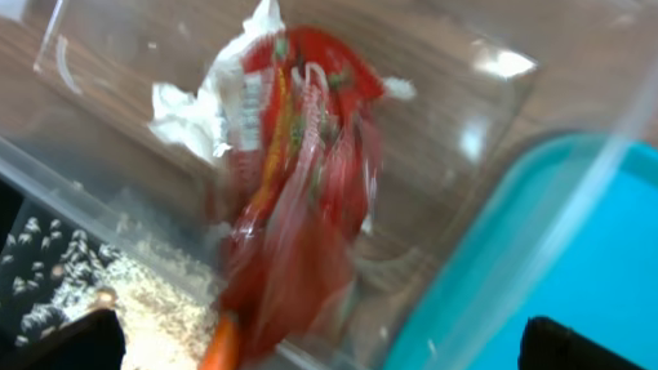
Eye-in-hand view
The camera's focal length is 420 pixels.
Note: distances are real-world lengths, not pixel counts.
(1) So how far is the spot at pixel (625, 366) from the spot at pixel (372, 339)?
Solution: Roughly 20.6 cm
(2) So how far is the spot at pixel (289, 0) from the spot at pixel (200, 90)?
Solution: Roughly 7.7 cm
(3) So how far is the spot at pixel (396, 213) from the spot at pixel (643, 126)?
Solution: Roughly 14.1 cm
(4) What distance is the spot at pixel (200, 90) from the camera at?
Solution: Roughly 25.5 cm
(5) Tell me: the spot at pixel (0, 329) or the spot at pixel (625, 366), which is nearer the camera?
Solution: The spot at pixel (625, 366)
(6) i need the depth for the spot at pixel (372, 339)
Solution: Roughly 26.3 cm
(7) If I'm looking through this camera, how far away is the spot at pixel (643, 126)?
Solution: Roughly 22.7 cm
